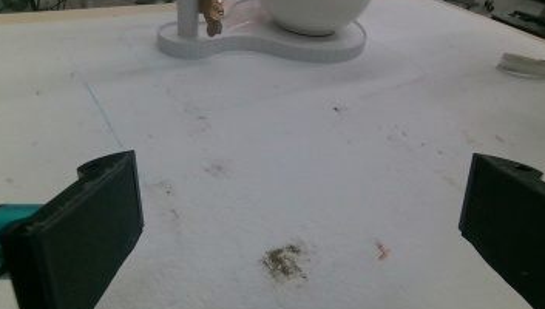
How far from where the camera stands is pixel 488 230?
85 millimetres

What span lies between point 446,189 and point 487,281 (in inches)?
2.68

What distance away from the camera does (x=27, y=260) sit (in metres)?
0.053

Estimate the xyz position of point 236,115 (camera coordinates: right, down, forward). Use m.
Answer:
(-0.028, -0.031, 0.258)

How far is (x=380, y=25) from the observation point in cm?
48.3

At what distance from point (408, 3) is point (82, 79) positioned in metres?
0.570

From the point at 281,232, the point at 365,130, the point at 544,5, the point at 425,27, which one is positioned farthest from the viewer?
the point at 544,5

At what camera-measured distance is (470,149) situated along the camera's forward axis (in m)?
0.275

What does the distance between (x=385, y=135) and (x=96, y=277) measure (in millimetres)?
240

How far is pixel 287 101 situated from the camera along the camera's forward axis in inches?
11.23

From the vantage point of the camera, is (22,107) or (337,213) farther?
(22,107)

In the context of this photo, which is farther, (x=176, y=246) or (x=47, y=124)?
(x=47, y=124)

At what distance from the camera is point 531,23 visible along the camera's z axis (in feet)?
10.153

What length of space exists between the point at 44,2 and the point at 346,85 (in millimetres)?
2131

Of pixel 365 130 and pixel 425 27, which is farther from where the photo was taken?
pixel 425 27

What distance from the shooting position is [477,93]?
0.358 meters

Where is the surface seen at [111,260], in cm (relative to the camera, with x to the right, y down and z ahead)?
(-3.6, 2.4, 7.5)

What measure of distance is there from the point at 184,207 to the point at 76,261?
124 mm

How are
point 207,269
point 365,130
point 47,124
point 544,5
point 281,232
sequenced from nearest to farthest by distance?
point 207,269
point 281,232
point 47,124
point 365,130
point 544,5

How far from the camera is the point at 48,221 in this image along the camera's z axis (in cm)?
5.6

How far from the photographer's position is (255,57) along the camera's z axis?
0.338m

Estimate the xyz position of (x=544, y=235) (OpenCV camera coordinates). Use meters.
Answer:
(0.056, 0.017, 0.069)

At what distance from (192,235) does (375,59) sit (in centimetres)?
30.6
